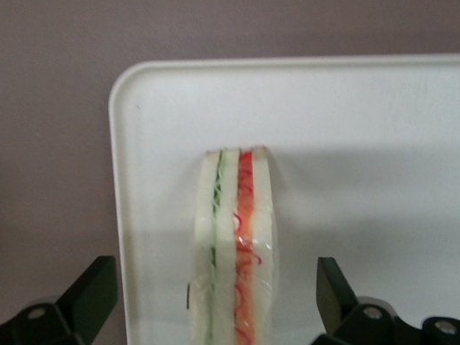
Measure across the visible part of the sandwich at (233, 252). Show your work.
Actual size ≈ 4.6 cm
Endpoints: (193, 250), (275, 256)
Apparent size = √((275 − 193)² + (256 − 250)²) = 82 px
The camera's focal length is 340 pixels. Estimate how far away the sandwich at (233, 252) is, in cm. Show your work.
Depth = focal length × actual size ÷ apparent size = 340 × 4.6 ÷ 82 = 19.1 cm
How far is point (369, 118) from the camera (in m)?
0.251
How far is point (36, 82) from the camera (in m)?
0.259
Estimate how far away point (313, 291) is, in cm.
27.1
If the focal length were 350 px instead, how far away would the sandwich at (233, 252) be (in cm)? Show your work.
Depth = focal length × actual size ÷ apparent size = 350 × 4.6 ÷ 82 = 19.6 cm
